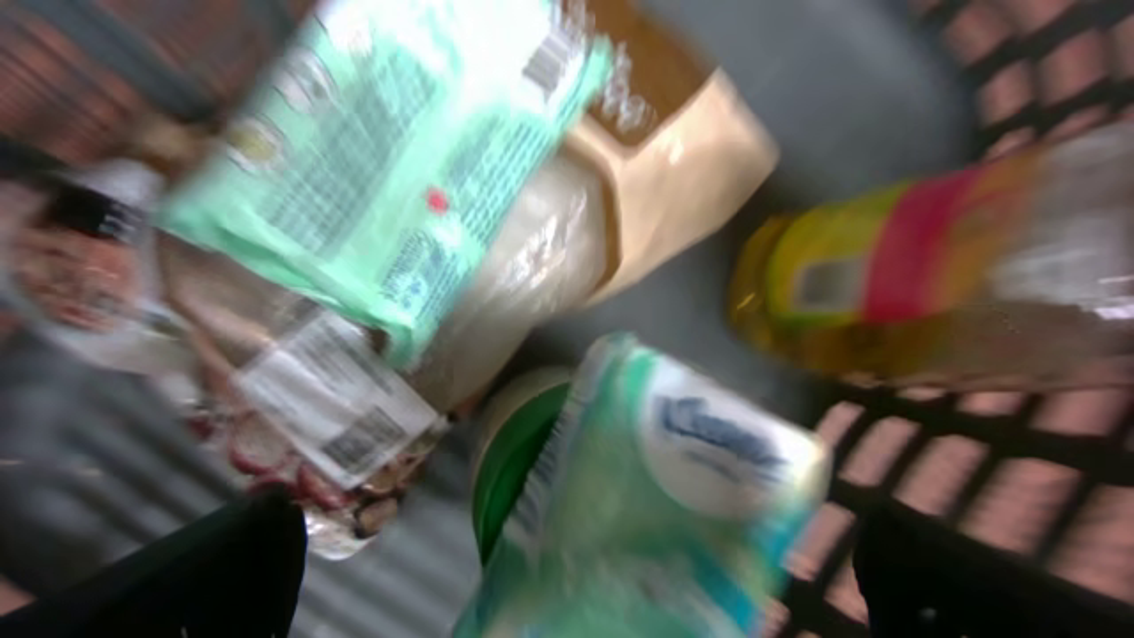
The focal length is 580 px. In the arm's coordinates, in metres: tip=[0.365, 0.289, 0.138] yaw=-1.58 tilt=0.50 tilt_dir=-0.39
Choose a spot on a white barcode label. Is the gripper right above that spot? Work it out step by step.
White barcode label: at (321, 387)
Where the gripper would land: (549, 499)
Gap right in the picture ≈ -0.056 m
Gap up in the picture ≈ 0.013 m
Picture right, in the arm's axes = (cos(yaw), sin(yaw)) = (cos(-1.58), sin(-1.58)) = (-0.009, -1.000)
Picture up, in the arm's axes = (-sin(yaw), cos(yaw)) = (1.000, -0.009)
Move = gap right × picture right + gap up × picture up = -0.056 × (-0.009, -1.000) + 0.013 × (1.000, -0.009) = (0.014, 0.056) m
Goal = tip + move = (0.365, 0.289) + (0.014, 0.056) = (0.379, 0.345) m
Length of the move = √(0.014² + 0.056²) = 0.058 m
Lined up (within 0.02 m)? 0.058 ≥ 0.02, so no
